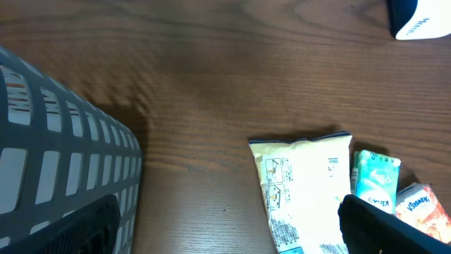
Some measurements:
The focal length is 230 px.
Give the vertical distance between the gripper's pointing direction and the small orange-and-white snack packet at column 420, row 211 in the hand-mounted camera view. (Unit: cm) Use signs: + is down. +15.2
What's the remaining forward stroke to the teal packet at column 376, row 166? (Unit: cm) 17.3
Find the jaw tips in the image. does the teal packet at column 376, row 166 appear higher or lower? higher
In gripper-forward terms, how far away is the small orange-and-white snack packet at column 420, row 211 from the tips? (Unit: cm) 14.3
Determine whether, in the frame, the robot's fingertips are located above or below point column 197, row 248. above
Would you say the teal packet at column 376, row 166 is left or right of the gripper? right
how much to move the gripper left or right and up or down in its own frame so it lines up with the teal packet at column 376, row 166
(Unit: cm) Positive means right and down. [+19.5, +10.4]
